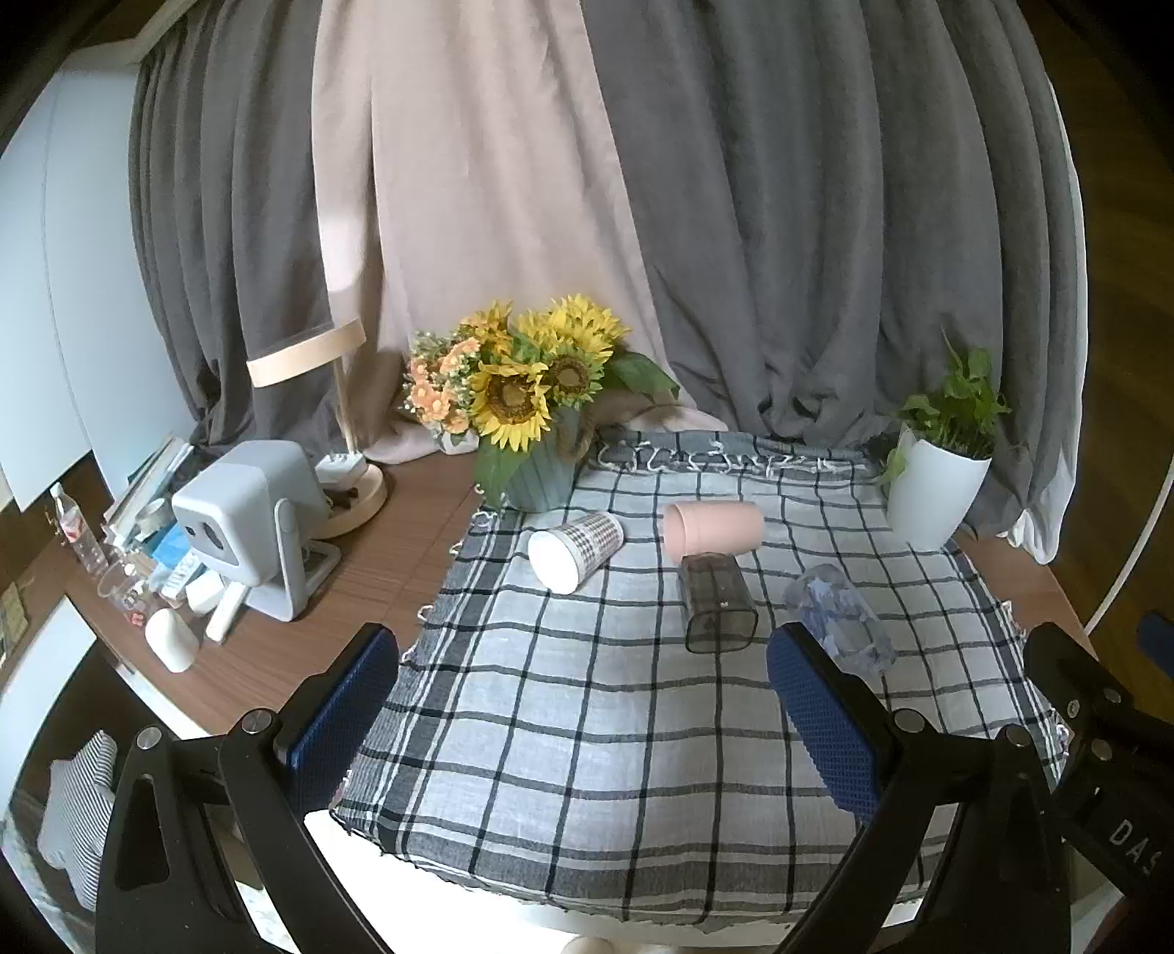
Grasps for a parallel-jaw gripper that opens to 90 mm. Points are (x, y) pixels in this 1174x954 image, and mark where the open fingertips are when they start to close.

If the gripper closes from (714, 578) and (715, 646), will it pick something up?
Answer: No

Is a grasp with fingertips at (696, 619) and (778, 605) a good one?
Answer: No

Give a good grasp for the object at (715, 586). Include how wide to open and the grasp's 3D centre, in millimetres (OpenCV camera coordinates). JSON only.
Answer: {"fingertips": [[672, 596], [758, 622]], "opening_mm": 90, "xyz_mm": [127, 108, 413]}

